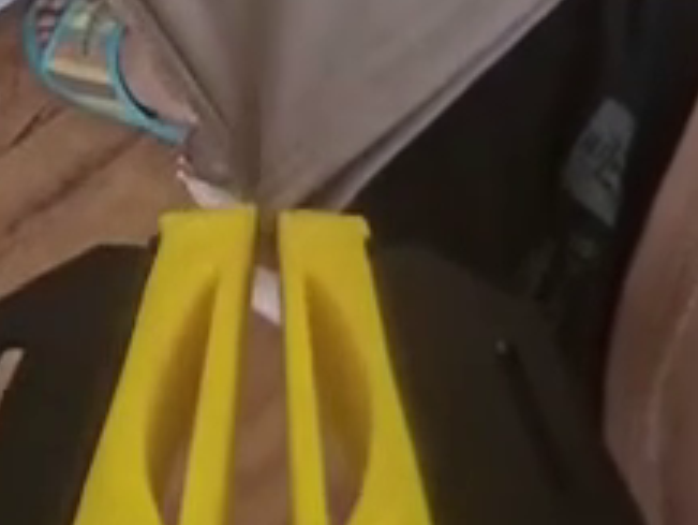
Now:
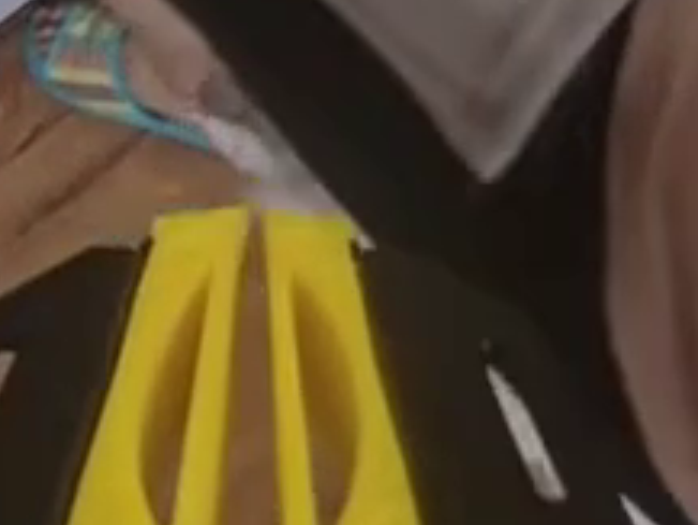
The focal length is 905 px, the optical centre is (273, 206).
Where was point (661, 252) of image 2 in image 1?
[657, 450]
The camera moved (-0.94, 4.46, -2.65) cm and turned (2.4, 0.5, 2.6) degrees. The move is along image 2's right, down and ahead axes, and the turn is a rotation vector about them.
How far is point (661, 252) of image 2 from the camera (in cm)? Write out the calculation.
In image 1: (657, 450)
Lens distortion: too large to triangulate
Depth by eye ≈ 20.4 cm
